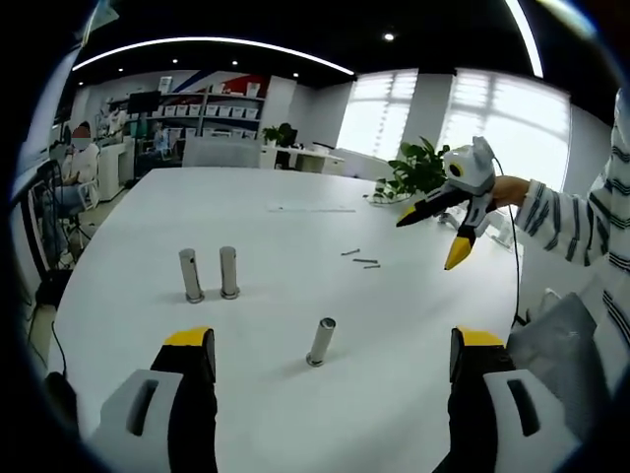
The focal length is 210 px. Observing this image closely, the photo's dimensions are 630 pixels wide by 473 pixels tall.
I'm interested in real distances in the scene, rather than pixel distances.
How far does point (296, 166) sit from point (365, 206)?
345.1cm

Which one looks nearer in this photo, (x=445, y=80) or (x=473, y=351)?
(x=473, y=351)

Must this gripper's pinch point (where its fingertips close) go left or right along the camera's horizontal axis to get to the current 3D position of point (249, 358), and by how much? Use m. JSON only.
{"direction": "left", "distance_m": 0.082}

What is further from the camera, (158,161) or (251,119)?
(251,119)

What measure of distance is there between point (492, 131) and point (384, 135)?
72.71 inches

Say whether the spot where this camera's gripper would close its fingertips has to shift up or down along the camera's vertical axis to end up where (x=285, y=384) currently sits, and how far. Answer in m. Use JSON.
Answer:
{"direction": "down", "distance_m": 0.075}

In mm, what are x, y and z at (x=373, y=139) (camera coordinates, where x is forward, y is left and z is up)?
(3328, -788, 1793)

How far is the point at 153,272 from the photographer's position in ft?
0.719

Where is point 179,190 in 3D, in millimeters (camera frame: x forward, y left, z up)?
(509, 460, 155)

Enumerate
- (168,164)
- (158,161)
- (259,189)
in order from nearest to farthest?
(259,189) → (158,161) → (168,164)

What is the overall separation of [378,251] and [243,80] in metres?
5.413

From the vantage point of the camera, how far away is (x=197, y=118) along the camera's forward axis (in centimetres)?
340.2

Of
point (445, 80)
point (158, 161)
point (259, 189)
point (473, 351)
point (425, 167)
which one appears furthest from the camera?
point (158, 161)

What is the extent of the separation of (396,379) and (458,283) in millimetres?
319

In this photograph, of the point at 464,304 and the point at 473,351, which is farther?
the point at 464,304

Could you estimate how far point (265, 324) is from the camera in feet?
0.708

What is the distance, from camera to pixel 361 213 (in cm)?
68.3

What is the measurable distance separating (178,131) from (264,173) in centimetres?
445.2

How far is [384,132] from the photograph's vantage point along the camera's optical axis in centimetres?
311.7

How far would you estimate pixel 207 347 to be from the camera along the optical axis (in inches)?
2.94

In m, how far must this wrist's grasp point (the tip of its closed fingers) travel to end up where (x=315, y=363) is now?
0.095

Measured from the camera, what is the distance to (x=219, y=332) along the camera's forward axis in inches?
7.33

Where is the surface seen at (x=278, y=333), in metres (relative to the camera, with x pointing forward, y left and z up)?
(0.210, 0.056, -0.102)

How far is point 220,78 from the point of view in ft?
10.803

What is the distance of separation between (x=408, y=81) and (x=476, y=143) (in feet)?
11.689

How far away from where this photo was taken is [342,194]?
862mm

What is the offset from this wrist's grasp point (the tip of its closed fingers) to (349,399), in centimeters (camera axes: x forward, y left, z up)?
(4.0, -1.6, -9.1)
